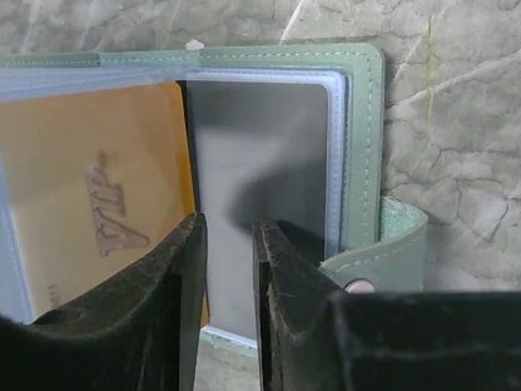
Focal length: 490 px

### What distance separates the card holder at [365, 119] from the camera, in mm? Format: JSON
{"estimate_mm": 132}

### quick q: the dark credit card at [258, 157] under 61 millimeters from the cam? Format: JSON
{"estimate": false}

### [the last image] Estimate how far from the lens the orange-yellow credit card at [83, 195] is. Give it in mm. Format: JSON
{"estimate_mm": 137}

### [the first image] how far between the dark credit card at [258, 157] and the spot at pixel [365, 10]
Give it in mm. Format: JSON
{"estimate_mm": 52}

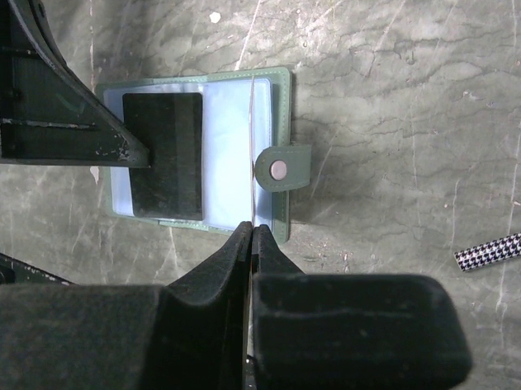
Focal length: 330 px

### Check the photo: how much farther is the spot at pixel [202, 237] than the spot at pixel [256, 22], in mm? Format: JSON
{"estimate_mm": 42}

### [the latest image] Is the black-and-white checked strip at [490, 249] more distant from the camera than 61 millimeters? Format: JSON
{"estimate": true}

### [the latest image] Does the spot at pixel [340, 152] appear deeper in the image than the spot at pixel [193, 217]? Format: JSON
{"estimate": false}

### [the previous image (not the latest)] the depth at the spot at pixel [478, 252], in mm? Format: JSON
{"estimate_mm": 130}

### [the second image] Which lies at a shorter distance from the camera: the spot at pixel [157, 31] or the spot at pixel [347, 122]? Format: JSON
{"estimate": "spot at pixel [347, 122]"}

